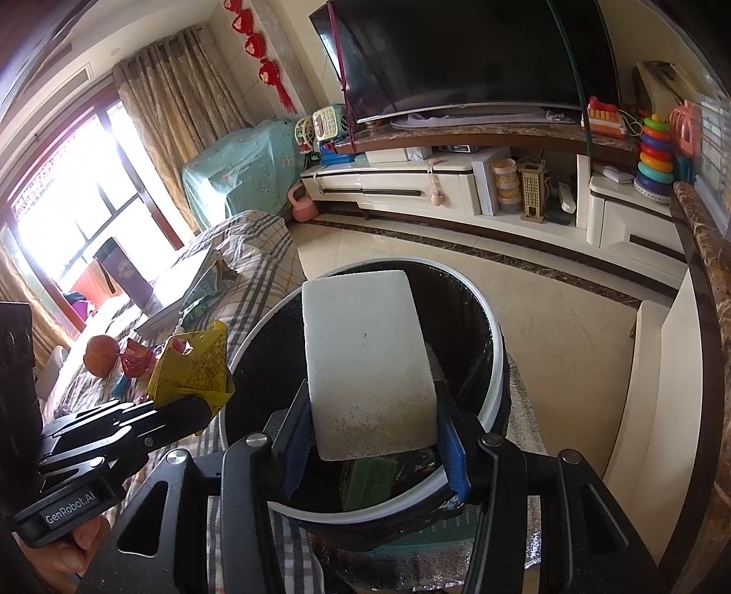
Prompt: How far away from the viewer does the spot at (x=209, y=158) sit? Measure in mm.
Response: 1630 millimeters

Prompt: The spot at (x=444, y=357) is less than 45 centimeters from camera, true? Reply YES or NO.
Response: YES

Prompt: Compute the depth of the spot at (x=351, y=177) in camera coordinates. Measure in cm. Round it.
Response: 128 centimeters

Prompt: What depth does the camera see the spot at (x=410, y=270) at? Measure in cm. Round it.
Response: 22 centimeters

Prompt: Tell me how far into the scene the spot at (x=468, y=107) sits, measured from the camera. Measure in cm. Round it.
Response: 82 centimeters

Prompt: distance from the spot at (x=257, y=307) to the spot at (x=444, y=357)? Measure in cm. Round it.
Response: 22 centimeters

